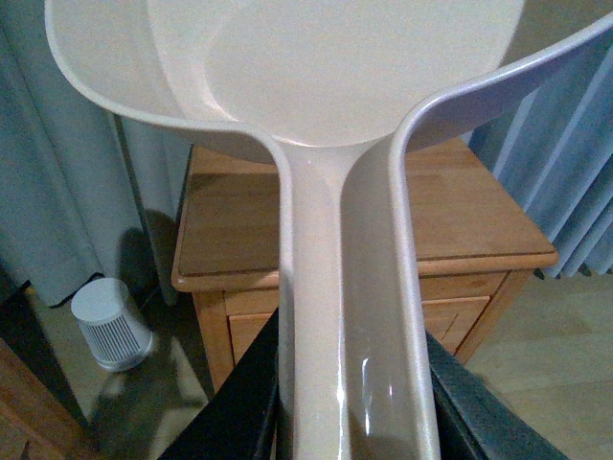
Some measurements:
Is the camera closer to point x=75, y=39 than to the pale pink dustpan near x=316, y=67? Answer yes or no.
yes
Find a small white ribbed bin and give the pixel.
x=113, y=324
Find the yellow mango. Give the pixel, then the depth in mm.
I don't see a yellow mango.
Say which is nearer to the lens: point x=312, y=80 or point x=174, y=159.
point x=312, y=80
How far away from the viewer does point x=164, y=431 sit?
around 714 mm
Next: the wooden nightstand near x=239, y=219 or point x=206, y=136, which is closer to the camera?
point x=206, y=136
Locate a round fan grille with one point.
I don't see a round fan grille.
